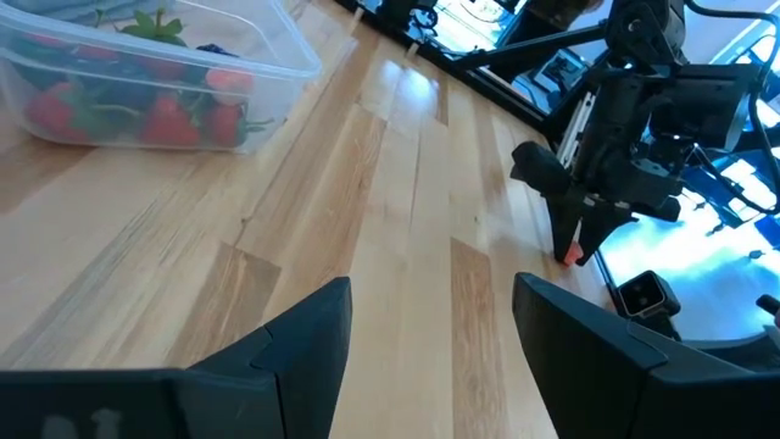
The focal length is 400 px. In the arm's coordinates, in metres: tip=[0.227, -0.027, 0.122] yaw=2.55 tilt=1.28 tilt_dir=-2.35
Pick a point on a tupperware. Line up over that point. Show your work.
Tupperware: pixel (106, 87)
Going straight down, the gripper lands: below the image
Error right in the image: about -0.140 m
Error up in the image: about 0.128 m
Image right, in the arm's axes = (cos(yaw), sin(yaw)) = (cos(2.55), sin(2.55)) = (-0.830, 0.558)
Image up, in the arm's axes = (-sin(yaw), cos(yaw)) = (-0.558, -0.830)
Move = error right * image right + error up * image up = -0.140 * (-0.830, 0.558) + 0.128 * (-0.558, -0.830) = (0.045, -0.184) m
Target = tip + move = (0.227, -0.027) + (0.045, -0.184) = (0.272, -0.211) m
Length of the move = sqrt(0.045^2 + (-0.184)^2) = 0.189 m
Lined up before the move (within 0.02 m)? 0.189 >= 0.02, so no
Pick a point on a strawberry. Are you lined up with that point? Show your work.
Strawberry: pixel (168, 128)
Going straight down, the gripper lands: below the image
Error right in the image: about -0.115 m
Error up in the image: about 0.153 m
Image right, in the arm's axes = (cos(yaw), sin(yaw)) = (cos(2.55), sin(2.55)) = (-0.830, 0.558)
Image up, in the arm's axes = (-sin(yaw), cos(yaw)) = (-0.558, -0.830)
Move = error right * image right + error up * image up = -0.115 * (-0.830, 0.558) + 0.153 * (-0.558, -0.830) = (0.010, -0.191) m
Target = tip + move = (0.227, -0.027) + (0.010, -0.191) = (0.237, -0.218) m
Length of the move = sqrt(0.010^2 + (-0.191)^2) = 0.191 m
Lined up (within 0.02 m)? 0.191 >= 0.02, so no
